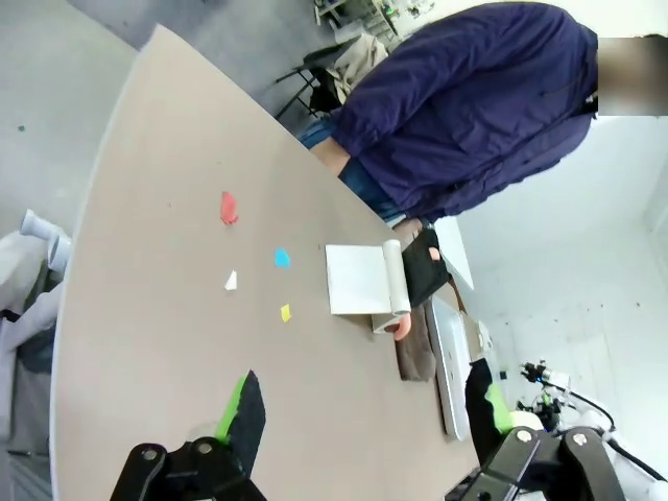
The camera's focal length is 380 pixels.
front-most of the spot at pixel column 364, row 79, the spot at pixel column 200, row 473 - the spot at pixel column 200, row 473
the spot at pixel column 293, row 398 to the spot at pixel column 304, row 337 dist - 0.076 metres
camera range to the spot at pixel column 304, row 337 - 0.430 metres
the spot at pixel column 455, row 79 distance from viewpoint - 0.674 metres
camera-to-spot at pixel column 205, row 414 distance - 0.275 metres
